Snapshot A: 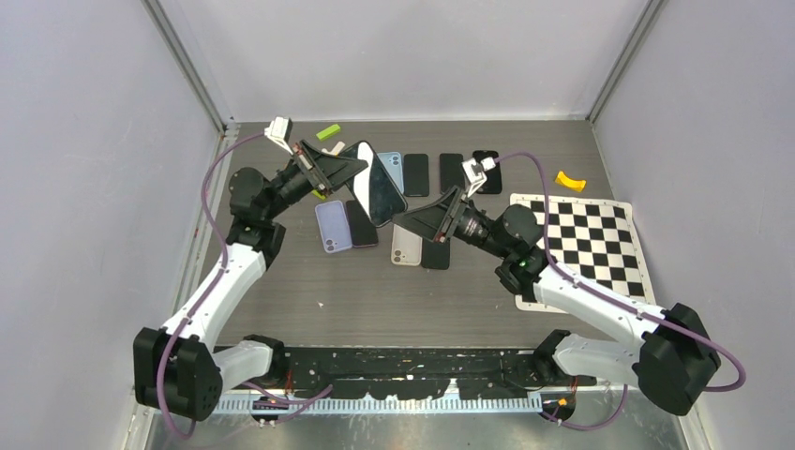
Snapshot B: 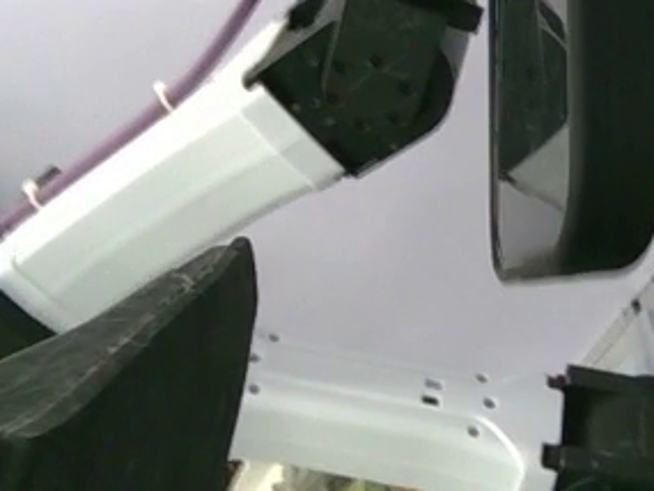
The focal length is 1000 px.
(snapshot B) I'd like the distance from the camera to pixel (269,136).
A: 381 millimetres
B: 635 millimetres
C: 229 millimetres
A
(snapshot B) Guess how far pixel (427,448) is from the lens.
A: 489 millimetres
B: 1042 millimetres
A
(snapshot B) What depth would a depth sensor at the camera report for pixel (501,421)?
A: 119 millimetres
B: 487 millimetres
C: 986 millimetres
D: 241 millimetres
B
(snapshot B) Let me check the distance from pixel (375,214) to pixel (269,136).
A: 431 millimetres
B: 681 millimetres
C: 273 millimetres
A
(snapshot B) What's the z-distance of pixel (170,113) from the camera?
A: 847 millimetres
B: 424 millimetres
B
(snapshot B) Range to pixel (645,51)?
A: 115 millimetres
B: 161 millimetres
A
